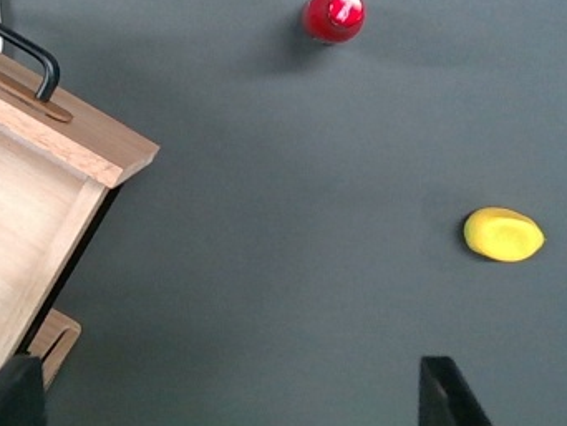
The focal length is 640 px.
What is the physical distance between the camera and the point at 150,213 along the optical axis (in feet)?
2.346

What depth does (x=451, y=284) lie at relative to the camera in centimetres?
74.9

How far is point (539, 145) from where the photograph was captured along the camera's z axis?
71.0cm

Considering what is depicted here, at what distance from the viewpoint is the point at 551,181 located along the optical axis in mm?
721

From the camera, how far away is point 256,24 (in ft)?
2.183

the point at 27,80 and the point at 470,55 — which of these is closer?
the point at 27,80

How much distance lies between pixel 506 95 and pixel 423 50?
0.105 metres

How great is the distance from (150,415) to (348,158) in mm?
386

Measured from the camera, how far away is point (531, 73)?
0.689 meters

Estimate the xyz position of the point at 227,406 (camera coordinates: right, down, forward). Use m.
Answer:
(-0.066, 0.228, 0.780)

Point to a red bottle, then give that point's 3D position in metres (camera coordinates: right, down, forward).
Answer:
[334,12], at (0.040, -0.158, 0.490)

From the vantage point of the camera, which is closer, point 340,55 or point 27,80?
point 27,80

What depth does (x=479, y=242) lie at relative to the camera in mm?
707

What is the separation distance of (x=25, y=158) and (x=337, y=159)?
341 millimetres

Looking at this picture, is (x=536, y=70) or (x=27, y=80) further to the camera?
(x=536, y=70)

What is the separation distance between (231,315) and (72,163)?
1.294 ft

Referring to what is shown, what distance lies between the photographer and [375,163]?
0.709 m

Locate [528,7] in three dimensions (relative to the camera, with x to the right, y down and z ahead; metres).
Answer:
(0.262, -0.220, 0.671)
